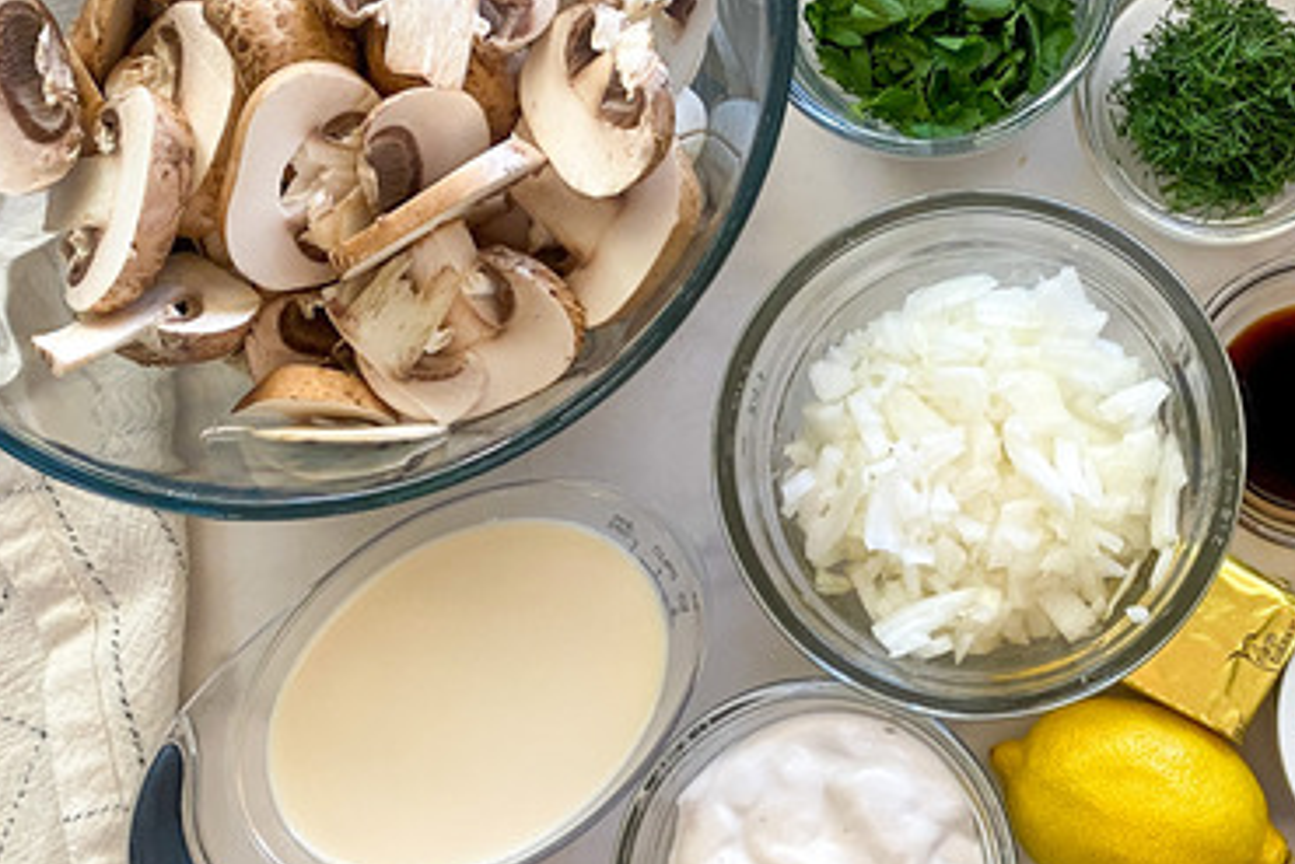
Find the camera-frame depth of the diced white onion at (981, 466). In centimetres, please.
49.8
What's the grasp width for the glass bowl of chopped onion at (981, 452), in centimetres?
11.6
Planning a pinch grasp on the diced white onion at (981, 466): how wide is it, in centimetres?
8.7
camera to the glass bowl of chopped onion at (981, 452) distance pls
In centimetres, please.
49.8
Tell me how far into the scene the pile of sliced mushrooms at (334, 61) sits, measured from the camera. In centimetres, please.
45.1
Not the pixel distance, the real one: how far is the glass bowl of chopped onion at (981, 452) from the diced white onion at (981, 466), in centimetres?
0.3
